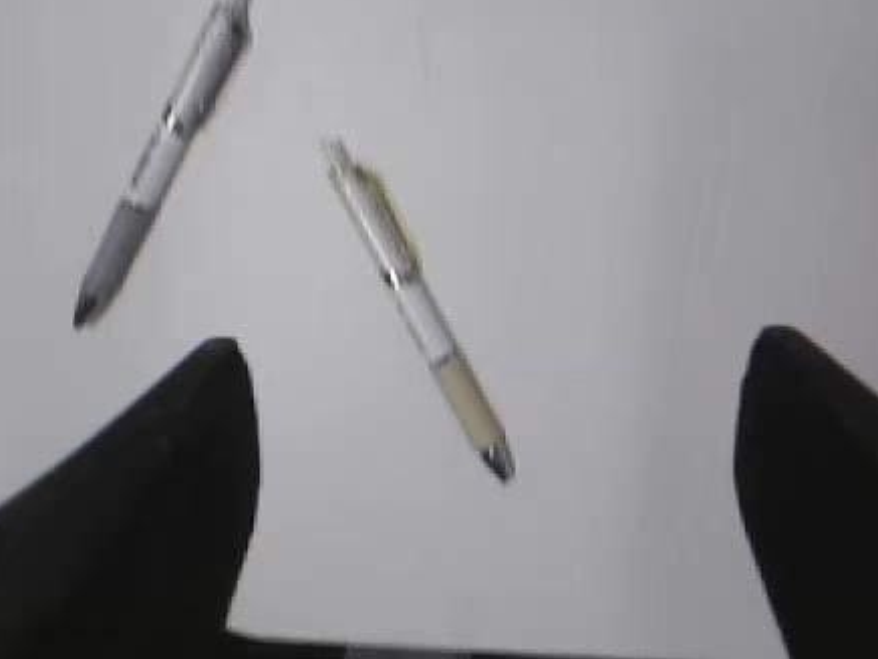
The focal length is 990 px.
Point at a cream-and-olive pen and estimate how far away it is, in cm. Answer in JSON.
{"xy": [359, 190], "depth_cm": 36.0}
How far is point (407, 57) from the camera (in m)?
0.363
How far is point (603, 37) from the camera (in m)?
0.360
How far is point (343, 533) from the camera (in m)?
0.380
